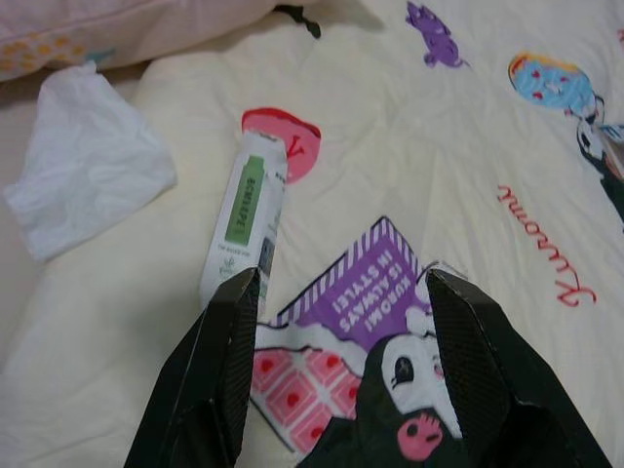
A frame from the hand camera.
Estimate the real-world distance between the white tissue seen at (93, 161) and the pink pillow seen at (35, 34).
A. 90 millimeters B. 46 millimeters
A
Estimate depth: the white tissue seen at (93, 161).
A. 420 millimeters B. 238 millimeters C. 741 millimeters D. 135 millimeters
B
